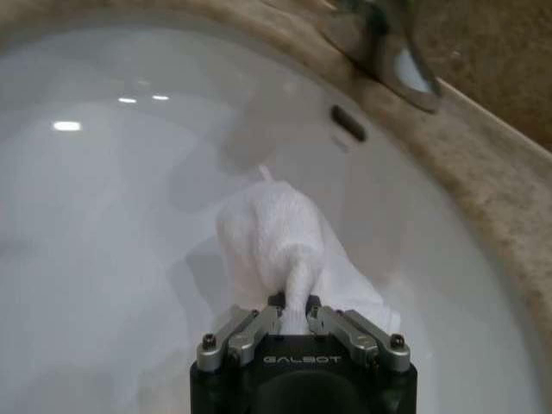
> Which has the larger distance to the camera, the surface at x=119, y=260 or the white terry towel at x=281, y=237?
surface at x=119, y=260
> The white basin at x=103, y=224 is less than 61 centimetres from camera, true? Write 1 for yes and 0 for no.
1
> Which is further into the scene, the surface at x=72, y=197 or the surface at x=188, y=46?
surface at x=188, y=46
> Find the depth of the surface at x=184, y=270. In cm, please. Just the number.
28.3
> quick check: the surface at x=511, y=178 or the surface at x=140, y=393 closer to cam?
surface at x=140, y=393
